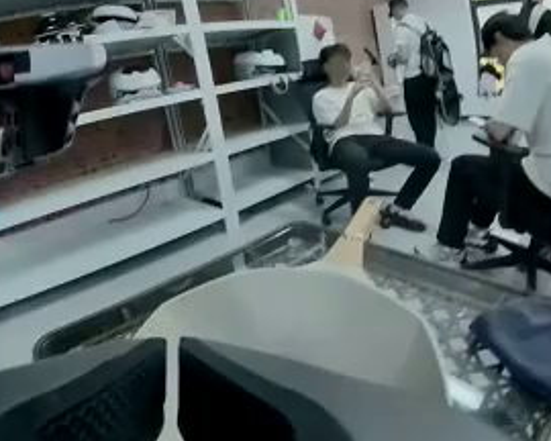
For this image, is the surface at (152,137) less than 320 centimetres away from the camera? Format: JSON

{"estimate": true}

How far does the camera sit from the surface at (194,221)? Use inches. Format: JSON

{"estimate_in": 83.8}

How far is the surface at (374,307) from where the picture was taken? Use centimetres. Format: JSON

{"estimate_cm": 35.9}

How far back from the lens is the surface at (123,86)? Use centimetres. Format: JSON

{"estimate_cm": 156.5}

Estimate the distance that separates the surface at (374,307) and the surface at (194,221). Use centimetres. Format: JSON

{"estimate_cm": 189.5}

